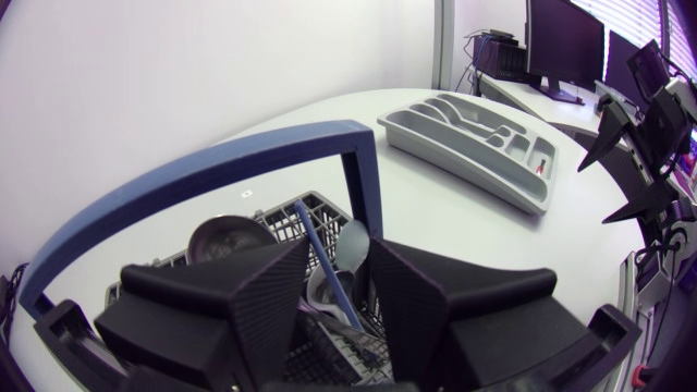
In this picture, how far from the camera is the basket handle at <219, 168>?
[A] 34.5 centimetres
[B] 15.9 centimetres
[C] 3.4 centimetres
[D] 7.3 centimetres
D
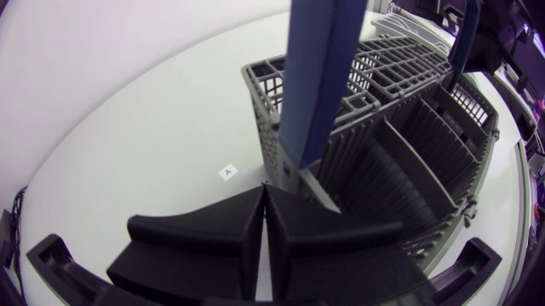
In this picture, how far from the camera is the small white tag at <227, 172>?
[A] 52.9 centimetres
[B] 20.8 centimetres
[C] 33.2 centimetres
B
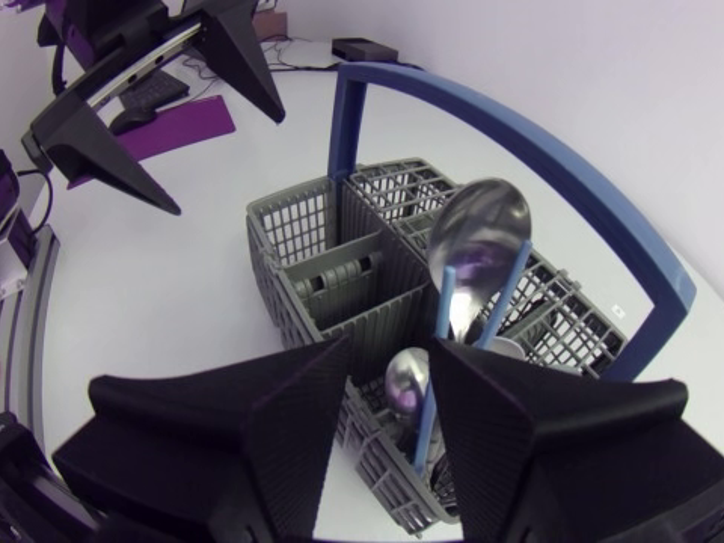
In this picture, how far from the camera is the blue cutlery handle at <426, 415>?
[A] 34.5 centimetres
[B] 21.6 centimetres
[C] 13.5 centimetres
C
